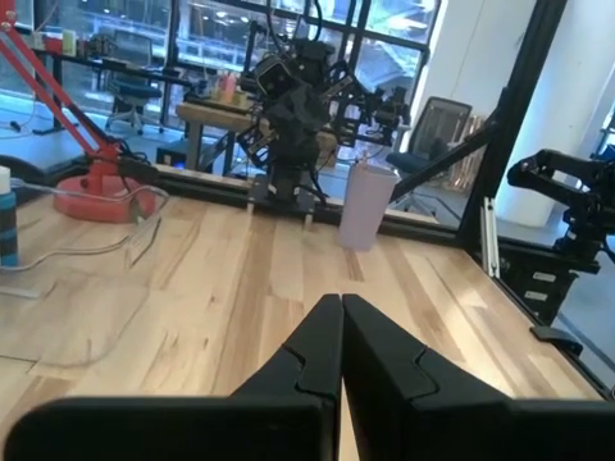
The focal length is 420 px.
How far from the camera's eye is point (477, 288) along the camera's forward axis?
63.5 centimetres

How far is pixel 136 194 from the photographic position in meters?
0.61

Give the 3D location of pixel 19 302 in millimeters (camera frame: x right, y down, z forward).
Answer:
(-269, 68, 385)

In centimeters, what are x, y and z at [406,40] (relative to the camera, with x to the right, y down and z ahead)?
(100.1, -191.4, 416.8)

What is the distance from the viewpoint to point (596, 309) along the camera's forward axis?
8.873 feet

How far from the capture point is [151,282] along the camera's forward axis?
467 millimetres

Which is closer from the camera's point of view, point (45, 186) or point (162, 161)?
point (45, 186)

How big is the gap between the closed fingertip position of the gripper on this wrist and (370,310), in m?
0.02

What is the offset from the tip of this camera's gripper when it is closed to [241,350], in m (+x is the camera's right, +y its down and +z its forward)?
(-0.073, 0.092, 0.280)

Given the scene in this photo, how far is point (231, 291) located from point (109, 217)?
0.774 feet

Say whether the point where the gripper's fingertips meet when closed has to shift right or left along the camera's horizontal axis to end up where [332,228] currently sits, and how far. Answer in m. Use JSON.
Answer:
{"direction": "right", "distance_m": 0.035}

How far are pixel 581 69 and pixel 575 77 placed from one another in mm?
72

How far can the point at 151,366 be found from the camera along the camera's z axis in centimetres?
34.5

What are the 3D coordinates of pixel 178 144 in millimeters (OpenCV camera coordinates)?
(-841, -565, 2721)

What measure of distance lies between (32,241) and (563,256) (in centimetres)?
89.2

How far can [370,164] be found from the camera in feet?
2.14

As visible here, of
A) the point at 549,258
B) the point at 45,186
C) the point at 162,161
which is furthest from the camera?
the point at 162,161

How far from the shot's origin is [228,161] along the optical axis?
3067mm

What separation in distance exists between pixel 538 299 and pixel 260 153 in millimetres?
620

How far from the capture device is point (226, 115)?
1.97 meters

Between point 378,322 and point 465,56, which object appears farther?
point 465,56

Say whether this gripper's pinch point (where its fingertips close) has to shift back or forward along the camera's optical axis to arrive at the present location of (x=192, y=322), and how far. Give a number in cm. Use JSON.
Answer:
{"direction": "forward", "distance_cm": 30.6}

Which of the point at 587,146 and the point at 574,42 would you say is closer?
the point at 574,42

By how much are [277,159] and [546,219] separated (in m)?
4.30

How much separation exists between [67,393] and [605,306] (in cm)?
331.4

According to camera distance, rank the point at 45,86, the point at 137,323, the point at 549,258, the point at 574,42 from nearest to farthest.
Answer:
the point at 137,323 < the point at 45,86 < the point at 549,258 < the point at 574,42

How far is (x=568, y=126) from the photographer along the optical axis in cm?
376.7
